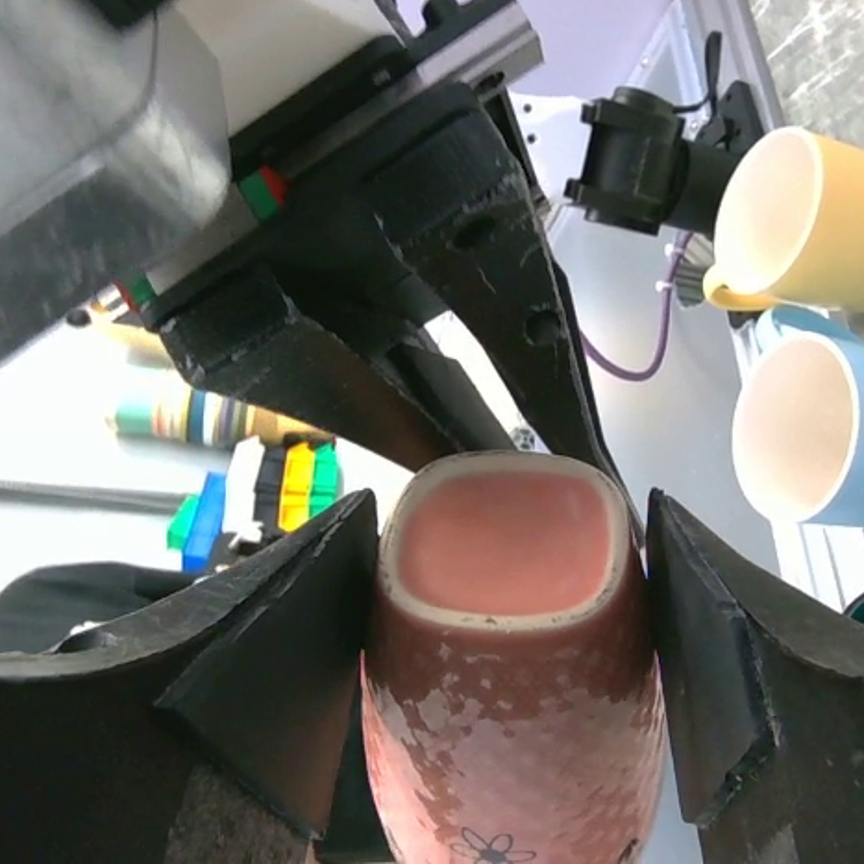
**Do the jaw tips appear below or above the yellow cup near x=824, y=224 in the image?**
below

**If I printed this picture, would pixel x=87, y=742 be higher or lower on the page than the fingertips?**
lower

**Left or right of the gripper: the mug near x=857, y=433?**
right

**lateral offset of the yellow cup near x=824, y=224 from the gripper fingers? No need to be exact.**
5 in right

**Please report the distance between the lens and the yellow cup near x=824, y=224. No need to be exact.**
13 in

